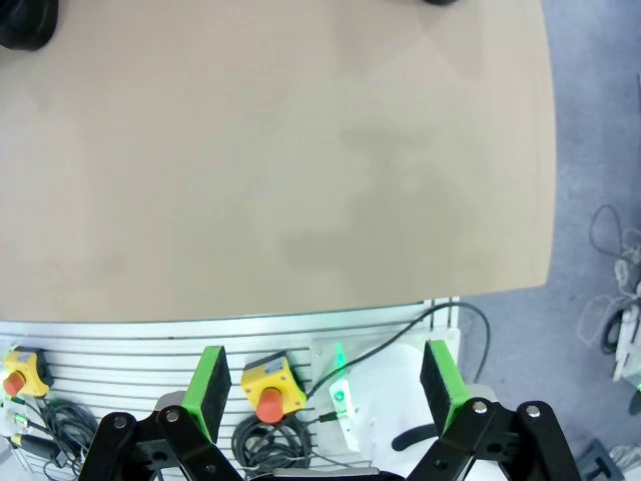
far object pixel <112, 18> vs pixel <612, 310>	Pixel <612, 310>
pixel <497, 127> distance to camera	34.5 cm
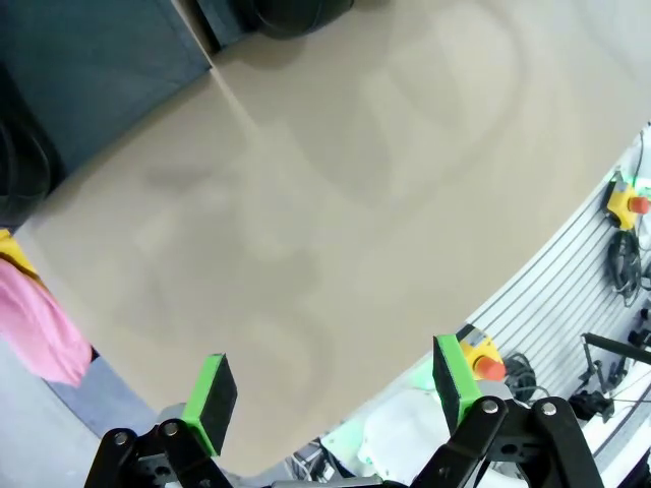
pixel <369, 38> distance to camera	32.9 cm
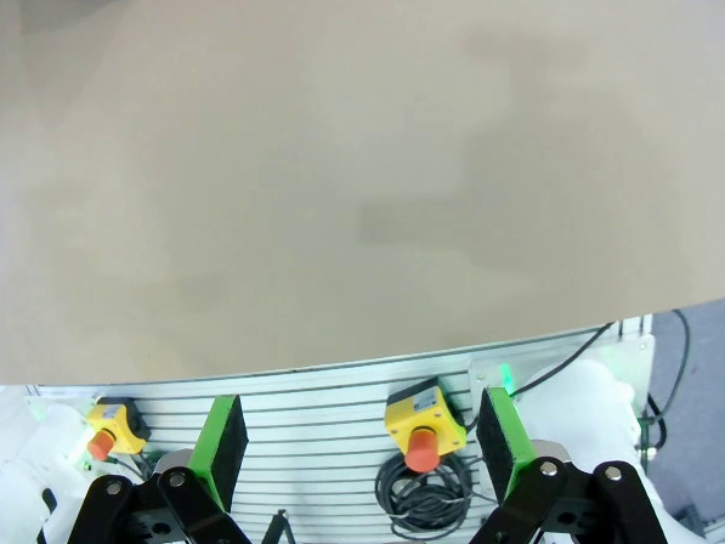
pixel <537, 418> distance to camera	44.5 cm
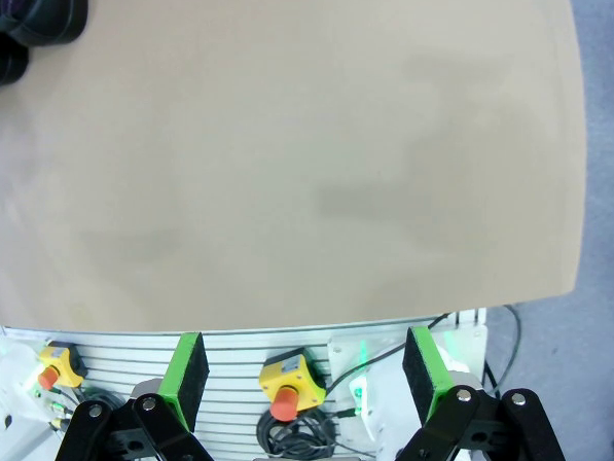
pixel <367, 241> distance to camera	34.2 cm
